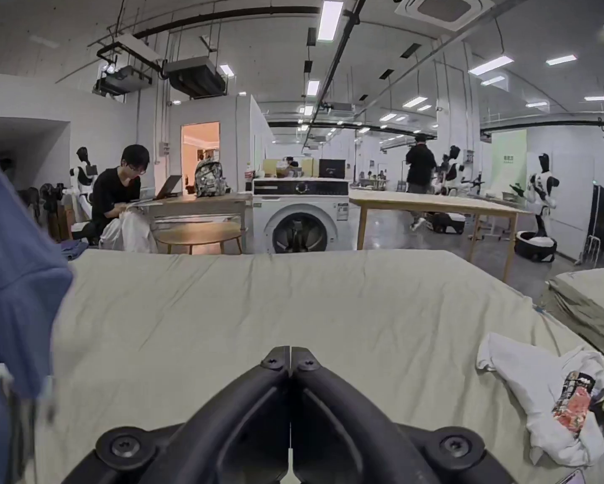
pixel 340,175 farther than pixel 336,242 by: 6.27 metres
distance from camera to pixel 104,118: 3.76 metres
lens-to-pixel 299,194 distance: 1.39 metres
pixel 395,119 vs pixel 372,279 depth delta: 6.64 metres
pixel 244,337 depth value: 0.44 metres
